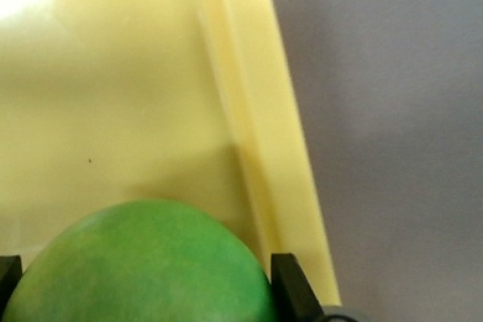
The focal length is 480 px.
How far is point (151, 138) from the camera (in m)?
0.178
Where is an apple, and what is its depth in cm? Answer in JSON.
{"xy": [148, 296], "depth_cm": 11.3}
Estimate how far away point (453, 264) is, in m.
0.180
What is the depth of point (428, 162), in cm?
17.1
